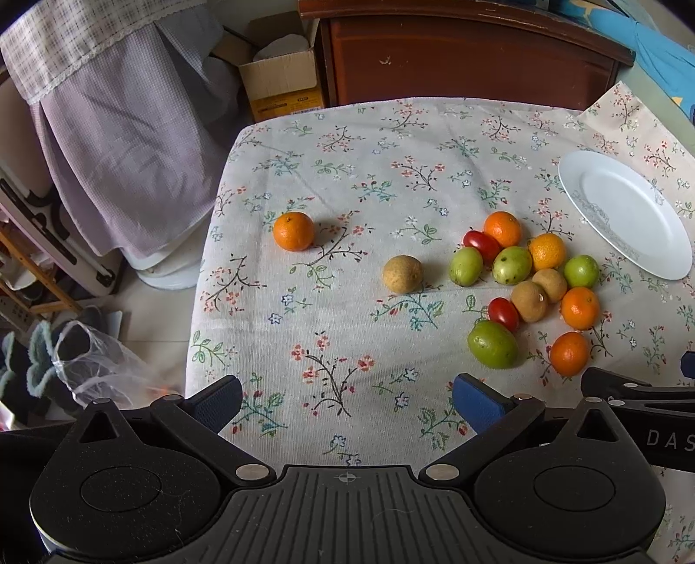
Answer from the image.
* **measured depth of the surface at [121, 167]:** 15.7 inches
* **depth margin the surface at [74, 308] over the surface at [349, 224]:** 12.0 inches
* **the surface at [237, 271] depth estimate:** 9.9 inches
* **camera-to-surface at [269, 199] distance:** 11.8 inches
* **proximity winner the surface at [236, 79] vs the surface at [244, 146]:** the surface at [244, 146]
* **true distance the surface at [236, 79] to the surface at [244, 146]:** 8.2 inches
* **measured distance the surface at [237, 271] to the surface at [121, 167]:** 14.6 inches
